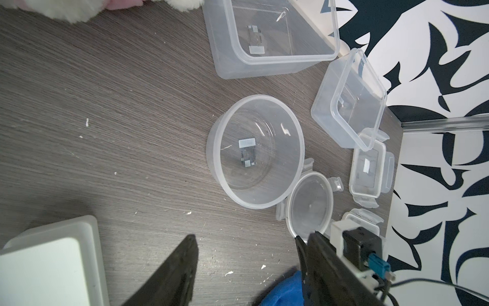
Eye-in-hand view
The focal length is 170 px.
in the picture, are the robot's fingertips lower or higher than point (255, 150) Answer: Lower.
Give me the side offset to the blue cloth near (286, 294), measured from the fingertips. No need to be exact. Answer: Right: 80 millimetres.
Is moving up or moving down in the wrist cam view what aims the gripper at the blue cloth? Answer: Down.
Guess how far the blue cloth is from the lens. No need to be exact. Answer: 355 millimetres.
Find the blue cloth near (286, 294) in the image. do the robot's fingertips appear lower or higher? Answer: Higher.
